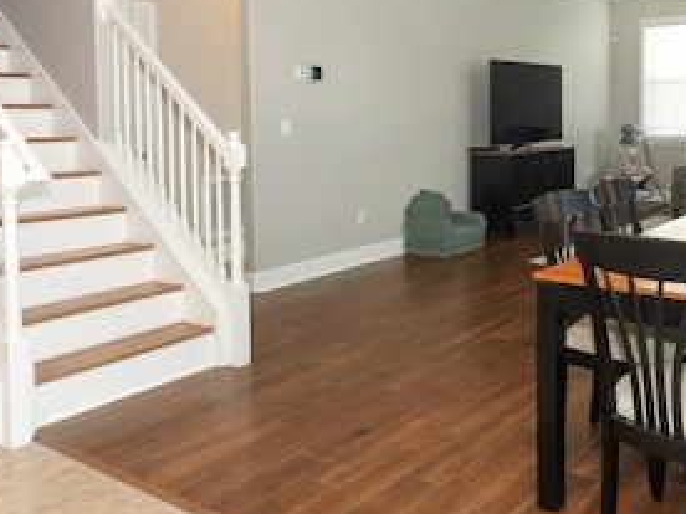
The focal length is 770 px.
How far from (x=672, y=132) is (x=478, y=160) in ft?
11.1

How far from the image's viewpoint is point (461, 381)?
146 inches

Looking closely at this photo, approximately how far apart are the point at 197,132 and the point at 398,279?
2098 mm

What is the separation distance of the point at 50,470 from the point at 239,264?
1349mm

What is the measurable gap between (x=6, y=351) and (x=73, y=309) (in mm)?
558

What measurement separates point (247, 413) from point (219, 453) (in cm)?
37

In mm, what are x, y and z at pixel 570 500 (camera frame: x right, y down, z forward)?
(756, 795, 2573)

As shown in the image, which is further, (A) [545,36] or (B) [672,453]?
(A) [545,36]

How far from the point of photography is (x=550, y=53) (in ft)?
26.9

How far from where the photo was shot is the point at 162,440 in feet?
11.0

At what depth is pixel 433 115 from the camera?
22.4 ft

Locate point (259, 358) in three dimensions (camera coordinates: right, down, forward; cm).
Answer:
(-40, 51, 424)

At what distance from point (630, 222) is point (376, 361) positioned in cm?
147

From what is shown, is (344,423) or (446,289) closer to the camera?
(344,423)

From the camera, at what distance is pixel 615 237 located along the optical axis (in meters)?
1.91

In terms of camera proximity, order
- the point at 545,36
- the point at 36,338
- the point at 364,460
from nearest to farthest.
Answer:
the point at 364,460 → the point at 36,338 → the point at 545,36

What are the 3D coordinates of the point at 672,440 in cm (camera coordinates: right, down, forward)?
(87, 49, 201)

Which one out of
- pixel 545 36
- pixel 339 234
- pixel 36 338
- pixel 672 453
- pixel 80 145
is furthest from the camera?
pixel 545 36

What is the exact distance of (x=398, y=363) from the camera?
13.2 feet

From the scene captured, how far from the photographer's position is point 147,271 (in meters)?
4.38

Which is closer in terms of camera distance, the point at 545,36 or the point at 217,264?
the point at 217,264

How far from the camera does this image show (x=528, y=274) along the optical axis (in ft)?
18.9

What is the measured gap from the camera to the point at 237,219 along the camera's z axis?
13.6 ft
